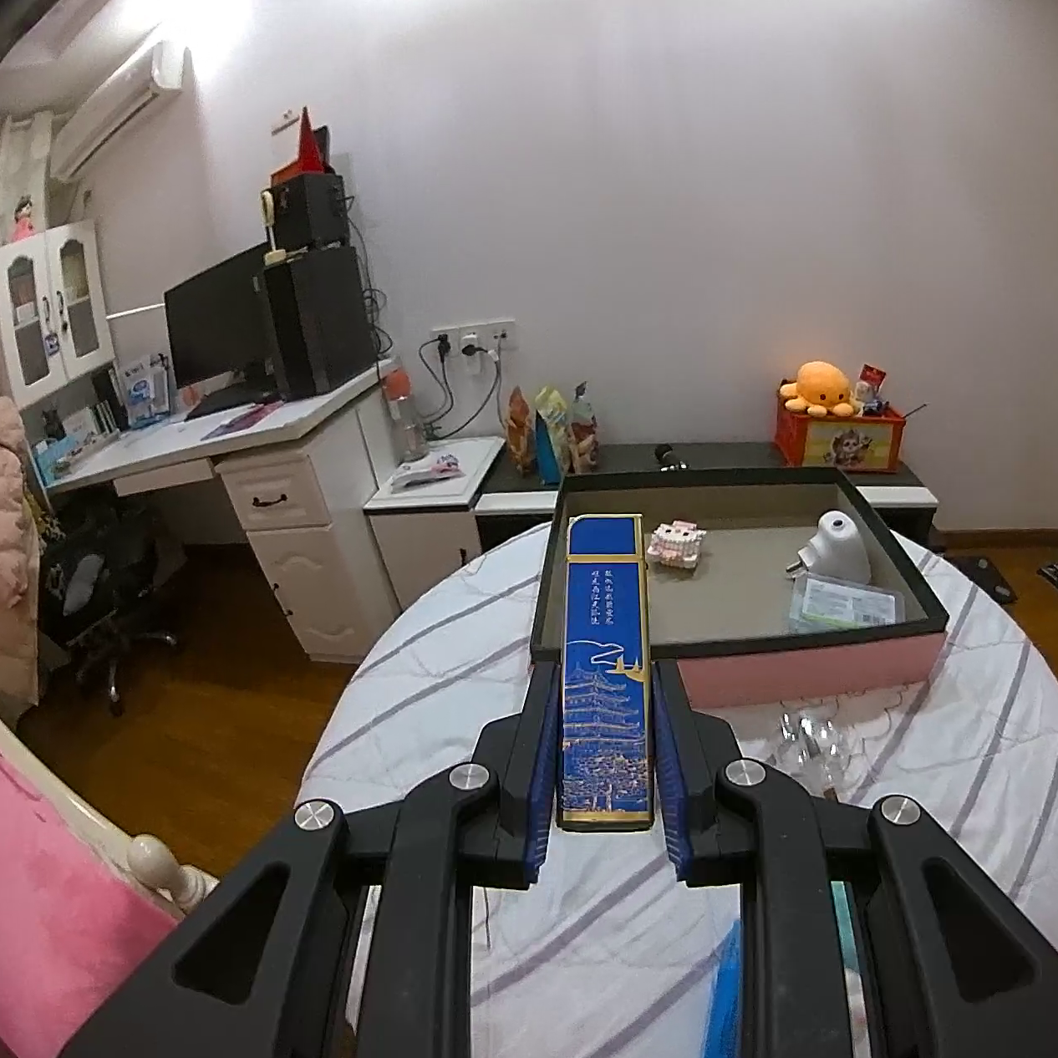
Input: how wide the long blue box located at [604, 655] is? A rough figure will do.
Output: approx. 2 cm
